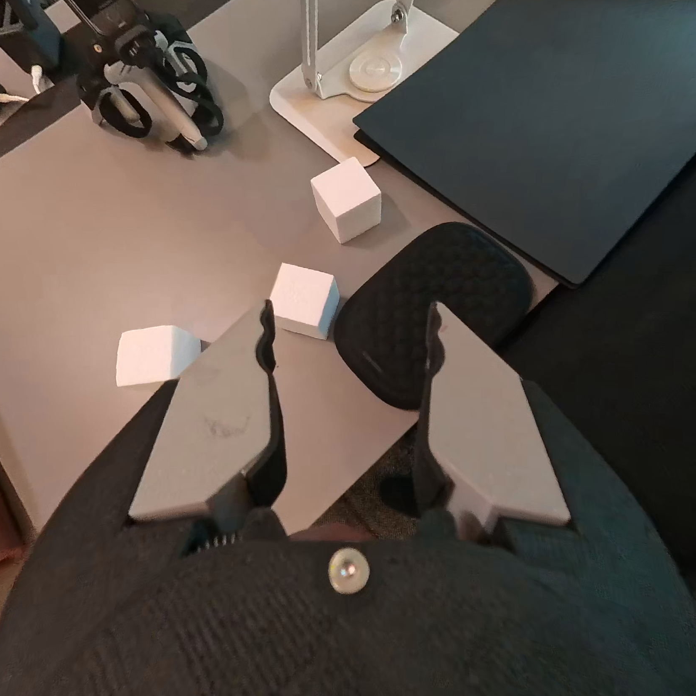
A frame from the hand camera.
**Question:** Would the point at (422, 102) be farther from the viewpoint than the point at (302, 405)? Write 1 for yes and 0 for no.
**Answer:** 1

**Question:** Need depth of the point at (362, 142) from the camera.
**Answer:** 0.371 m

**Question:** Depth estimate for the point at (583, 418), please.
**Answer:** 0.181 m

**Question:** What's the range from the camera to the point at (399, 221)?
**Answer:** 0.351 m

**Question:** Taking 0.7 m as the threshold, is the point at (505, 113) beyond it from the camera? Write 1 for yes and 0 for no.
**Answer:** 0

